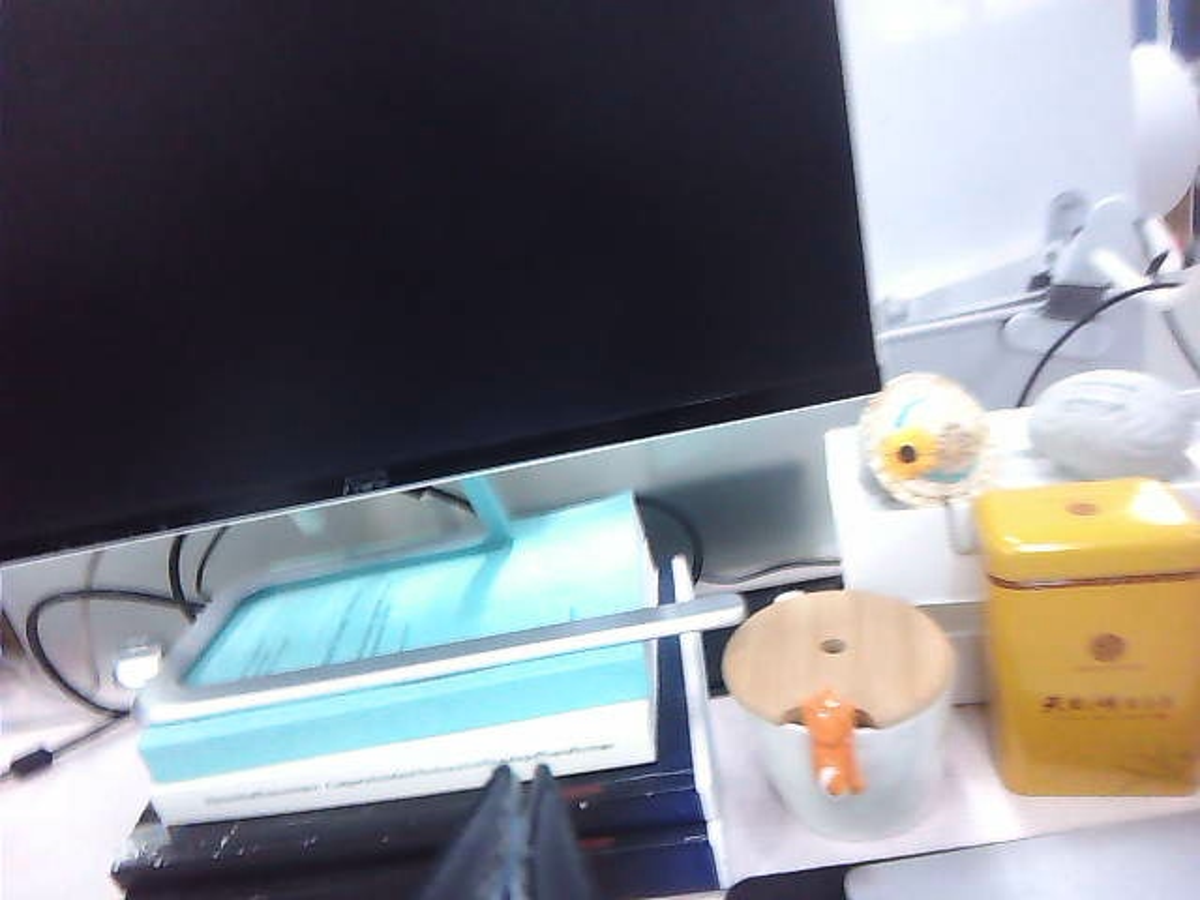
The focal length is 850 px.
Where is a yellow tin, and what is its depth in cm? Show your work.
Pixel: (1092, 629)
Endpoints: (1086, 482), (1086, 795)
Size in pixels = 795 - 482 = 313 px
Real size ~ 14.3 cm
Depth = focal length * real size / size in pixels = 850 * 14.3 / 313 = 38.8 cm
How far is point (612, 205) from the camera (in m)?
0.388
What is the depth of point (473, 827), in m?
0.084
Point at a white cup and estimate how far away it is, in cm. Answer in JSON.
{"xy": [839, 737], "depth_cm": 34.3}
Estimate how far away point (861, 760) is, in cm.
35.5
